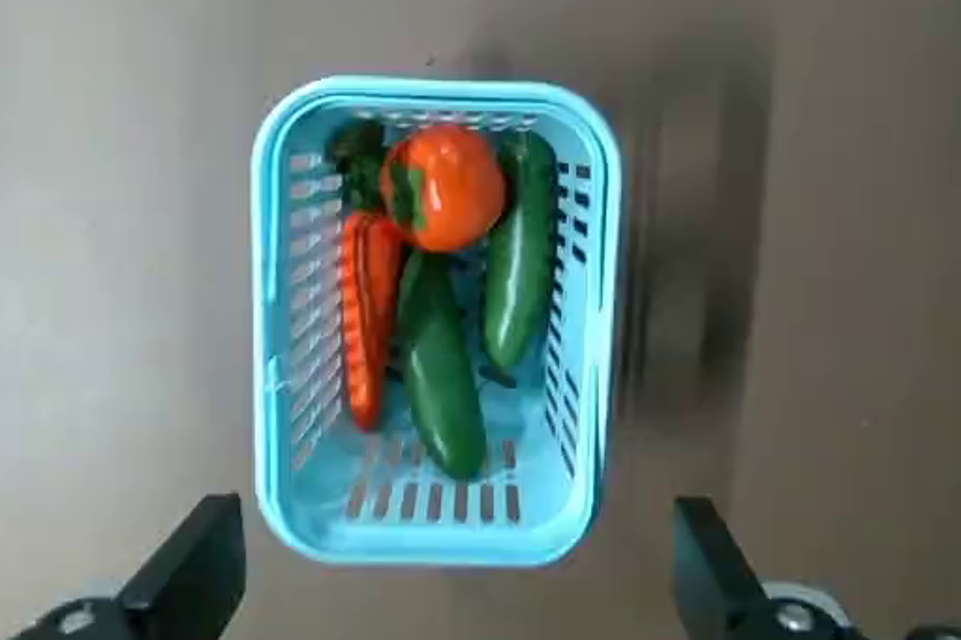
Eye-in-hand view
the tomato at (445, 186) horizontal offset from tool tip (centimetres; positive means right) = -2.9
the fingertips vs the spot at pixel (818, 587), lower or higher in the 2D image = higher
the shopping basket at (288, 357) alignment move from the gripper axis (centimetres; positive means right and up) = [-12.0, -4.1]
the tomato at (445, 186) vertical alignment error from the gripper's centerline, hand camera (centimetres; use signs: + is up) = 5.8
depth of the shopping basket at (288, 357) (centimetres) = 42.9
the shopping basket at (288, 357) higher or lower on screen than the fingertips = higher
